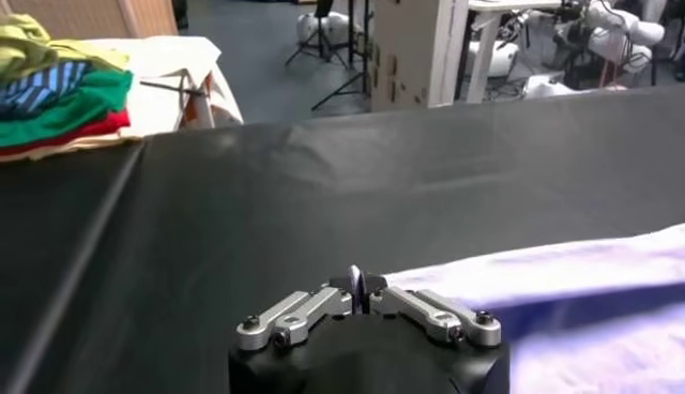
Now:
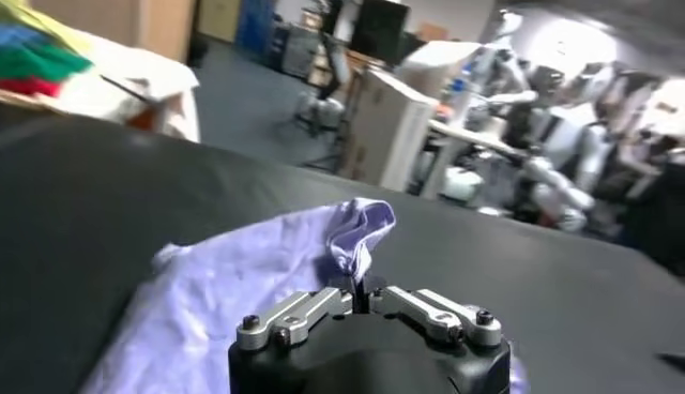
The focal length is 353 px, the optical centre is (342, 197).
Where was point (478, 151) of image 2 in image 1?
[514, 16]
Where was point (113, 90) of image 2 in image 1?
[164, 93]
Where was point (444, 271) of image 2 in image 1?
[585, 176]
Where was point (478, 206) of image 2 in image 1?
[524, 77]
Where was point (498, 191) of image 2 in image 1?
[536, 52]
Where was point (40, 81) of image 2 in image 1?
[112, 114]
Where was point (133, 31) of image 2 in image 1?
[124, 18]
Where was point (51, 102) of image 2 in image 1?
[130, 131]
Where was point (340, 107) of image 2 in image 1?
[345, 18]
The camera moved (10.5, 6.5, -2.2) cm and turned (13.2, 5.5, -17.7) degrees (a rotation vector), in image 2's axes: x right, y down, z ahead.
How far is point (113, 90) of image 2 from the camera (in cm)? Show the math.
Match in image 1: (164, 93)
Lens distortion: small
Corrected for the turn = (164, 93) rotated by (-13.2, -5.5, 17.7) degrees = (160, 120)
Shift in x = 160 − 113 = 47 px
Pixels from centre = 160 − 342 = -182 px
Depth = (focal length × move right − pixels from centre × move ahead) / shift = (353 × 10.5 − (-182) × (-2.2)) / 47 = (3706.5 − 400.4) / 47 = 3306.1 / 47 = 70.3 cm
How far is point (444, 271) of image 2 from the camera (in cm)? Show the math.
Match in image 1: (585, 176)
Lens distortion: small
Corrected for the turn = (585, 176) rotated by (-13.2, -5.5, 17.7) degrees = (529, 324)
Shift in x = 529 − 444 = 85 px
Pixels from centre = 529 − 342 = 187 px
Depth = (focal length × move right − pixels from centre × move ahead) / shift = (353 × 10.5 − 187 × (-2.2)) / 85 = (3706.5 − (-411.4)) / 85 = 4117.9 / 85 = 48.4 cm
